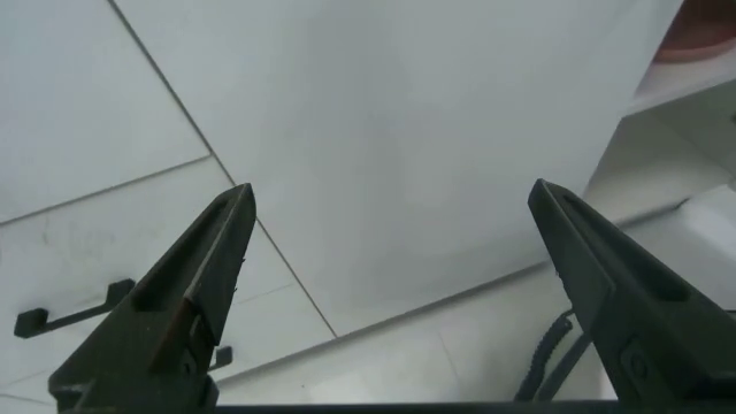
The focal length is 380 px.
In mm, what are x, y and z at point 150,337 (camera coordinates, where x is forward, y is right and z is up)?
(71, -41, -24)

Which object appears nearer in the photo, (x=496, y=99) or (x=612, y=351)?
(x=612, y=351)

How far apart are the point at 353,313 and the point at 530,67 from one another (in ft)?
1.25

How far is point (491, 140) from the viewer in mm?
344

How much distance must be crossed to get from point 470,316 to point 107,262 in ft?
1.89

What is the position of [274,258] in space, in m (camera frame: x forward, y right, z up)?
(0.375, -0.093, -0.045)

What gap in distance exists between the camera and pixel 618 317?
0.273 feet

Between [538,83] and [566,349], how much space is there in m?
0.52

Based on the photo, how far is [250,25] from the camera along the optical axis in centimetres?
20.2

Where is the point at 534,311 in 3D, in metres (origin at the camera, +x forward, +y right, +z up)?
(0.680, 0.304, -0.179)

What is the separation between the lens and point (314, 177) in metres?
0.30

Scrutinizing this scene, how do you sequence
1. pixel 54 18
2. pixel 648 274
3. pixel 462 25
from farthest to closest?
pixel 462 25
pixel 54 18
pixel 648 274

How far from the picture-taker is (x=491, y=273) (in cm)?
59.6

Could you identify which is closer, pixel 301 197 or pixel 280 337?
pixel 301 197

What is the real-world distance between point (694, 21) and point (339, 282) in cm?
53.4

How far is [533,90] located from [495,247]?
0.26 m

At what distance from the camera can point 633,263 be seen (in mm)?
88

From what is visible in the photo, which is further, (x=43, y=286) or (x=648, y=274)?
(x=43, y=286)

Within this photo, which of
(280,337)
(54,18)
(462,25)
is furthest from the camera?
(280,337)

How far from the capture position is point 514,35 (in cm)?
26.5

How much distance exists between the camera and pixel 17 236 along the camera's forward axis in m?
0.26

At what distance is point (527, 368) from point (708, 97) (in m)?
0.56

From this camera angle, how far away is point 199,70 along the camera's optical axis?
21.1 cm
